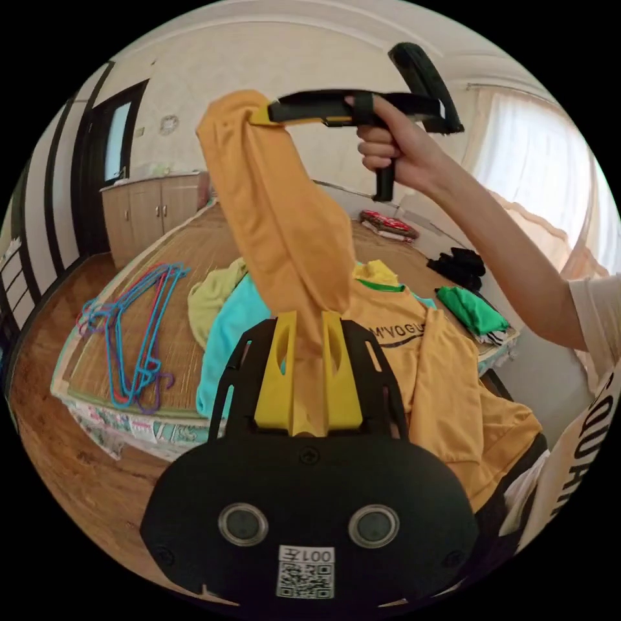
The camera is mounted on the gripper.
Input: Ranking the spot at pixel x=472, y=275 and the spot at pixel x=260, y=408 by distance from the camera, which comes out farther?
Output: The spot at pixel x=472, y=275
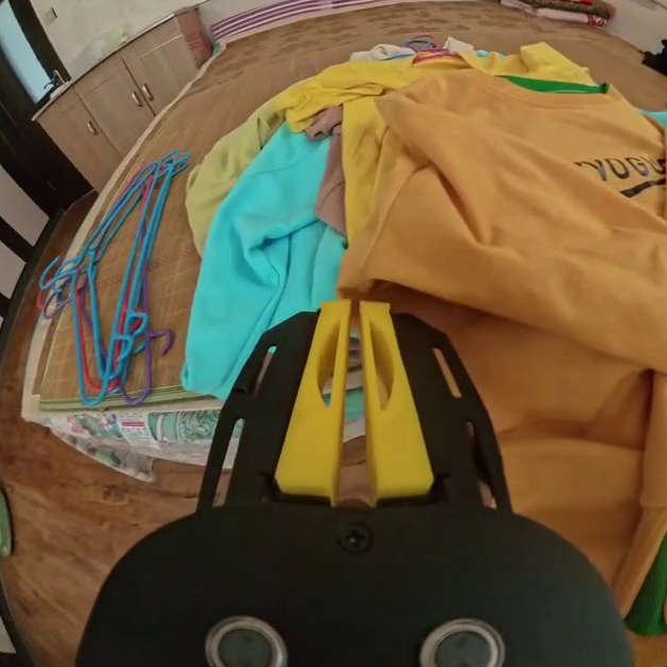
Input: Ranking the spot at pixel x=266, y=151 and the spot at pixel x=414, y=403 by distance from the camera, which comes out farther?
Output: The spot at pixel x=266, y=151
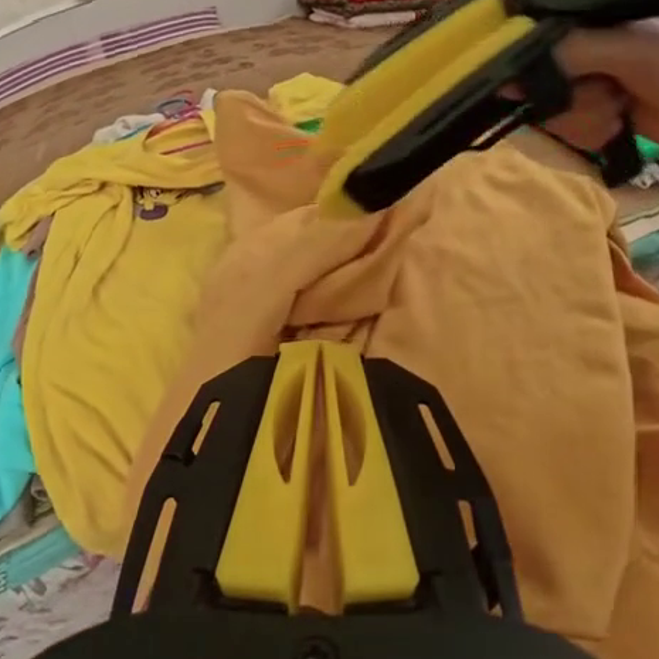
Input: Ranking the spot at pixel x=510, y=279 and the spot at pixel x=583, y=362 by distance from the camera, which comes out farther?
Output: The spot at pixel x=510, y=279
